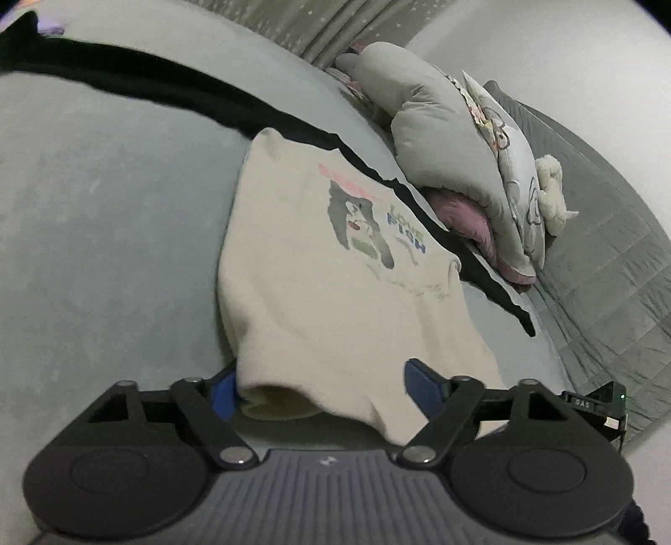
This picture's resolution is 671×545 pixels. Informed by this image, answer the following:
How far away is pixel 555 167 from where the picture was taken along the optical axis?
78.7 centimetres

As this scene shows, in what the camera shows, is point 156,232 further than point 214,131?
No

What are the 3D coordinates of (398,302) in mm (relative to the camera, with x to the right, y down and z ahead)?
(64, 12, 281)

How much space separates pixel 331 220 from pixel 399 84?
2.469 ft

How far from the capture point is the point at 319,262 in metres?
0.237

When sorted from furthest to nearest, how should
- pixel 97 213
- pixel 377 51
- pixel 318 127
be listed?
pixel 377 51 > pixel 318 127 > pixel 97 213

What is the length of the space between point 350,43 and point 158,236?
2.427 meters

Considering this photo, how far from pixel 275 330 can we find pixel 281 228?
0.301 ft

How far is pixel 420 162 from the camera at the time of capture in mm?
669

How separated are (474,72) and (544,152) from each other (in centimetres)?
100.9

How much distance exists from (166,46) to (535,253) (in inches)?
41.81

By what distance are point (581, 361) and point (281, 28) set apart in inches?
97.34

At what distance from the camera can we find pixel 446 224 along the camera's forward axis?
67.0cm

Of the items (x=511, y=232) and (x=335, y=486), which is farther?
(x=511, y=232)

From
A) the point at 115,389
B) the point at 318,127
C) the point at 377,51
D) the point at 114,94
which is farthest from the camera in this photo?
the point at 377,51

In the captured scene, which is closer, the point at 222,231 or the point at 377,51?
the point at 222,231

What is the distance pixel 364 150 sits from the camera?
23.49 inches

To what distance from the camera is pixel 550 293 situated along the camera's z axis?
0.850 metres

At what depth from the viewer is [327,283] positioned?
23.0cm

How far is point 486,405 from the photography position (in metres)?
0.082

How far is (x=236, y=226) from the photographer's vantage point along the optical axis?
19.7 centimetres

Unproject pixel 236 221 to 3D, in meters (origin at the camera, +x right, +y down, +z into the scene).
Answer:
(-0.062, -0.046, 0.200)

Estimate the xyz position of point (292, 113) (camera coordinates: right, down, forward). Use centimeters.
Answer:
(-5.9, -28.5, 44.7)
